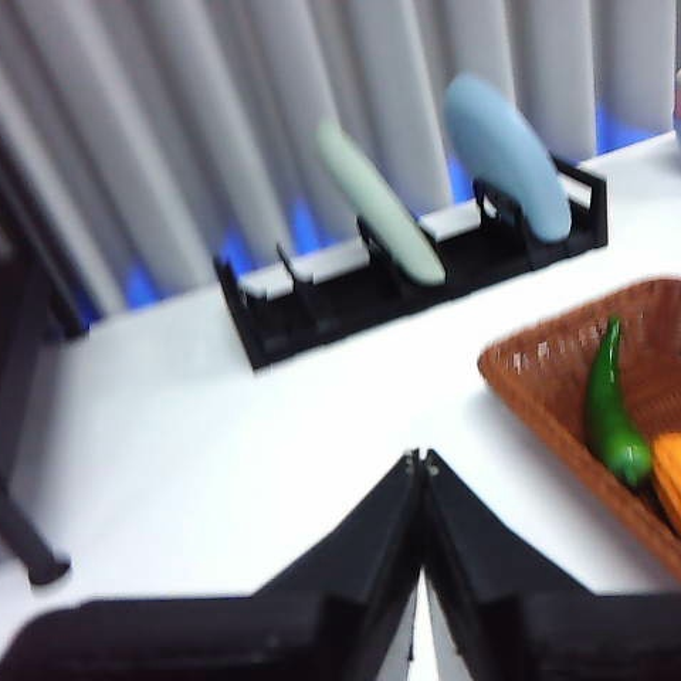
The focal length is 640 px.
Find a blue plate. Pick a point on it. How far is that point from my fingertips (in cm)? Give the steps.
Where the fingertips would meet: pixel (420, 471), depth ≈ 13.3 cm
Blue plate: pixel (500, 149), depth ≈ 61.9 cm
Ahead = object depth − fingertip depth = 61.9 − 13.3 = 48.6 cm
Right of the fingertips ≈ 7.6 cm
Down from the fingertips ≈ -21.1 cm
Distance = √(ahead² + right² + down²) = √(48.6² + 7.6² + (-21.1)²) = 53.5 cm
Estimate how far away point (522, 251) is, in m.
0.70
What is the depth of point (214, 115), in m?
0.73
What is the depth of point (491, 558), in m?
0.09
